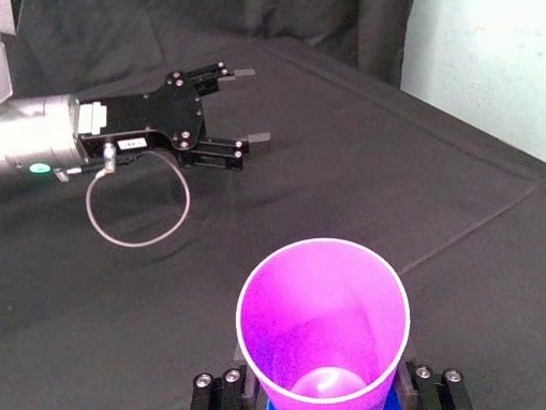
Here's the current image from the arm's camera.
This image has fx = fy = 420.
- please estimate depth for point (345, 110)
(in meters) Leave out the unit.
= 0.572
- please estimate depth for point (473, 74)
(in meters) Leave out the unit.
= 0.797
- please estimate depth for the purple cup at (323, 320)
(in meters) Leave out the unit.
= 0.182
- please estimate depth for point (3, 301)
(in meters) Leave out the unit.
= 0.384
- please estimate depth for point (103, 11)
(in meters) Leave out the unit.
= 0.679
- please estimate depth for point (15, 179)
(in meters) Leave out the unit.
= 0.535
